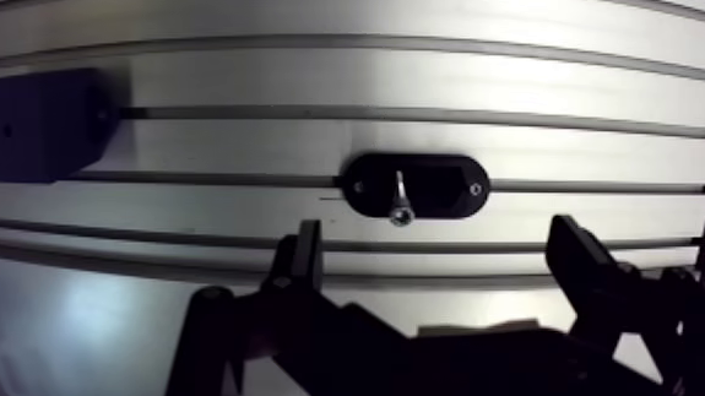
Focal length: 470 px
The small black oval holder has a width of 4.4 centimeters.
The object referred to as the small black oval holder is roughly 10.7 centimeters long.
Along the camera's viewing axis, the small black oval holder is 31.7 centimeters out.
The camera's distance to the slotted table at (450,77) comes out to 31.7 centimeters.
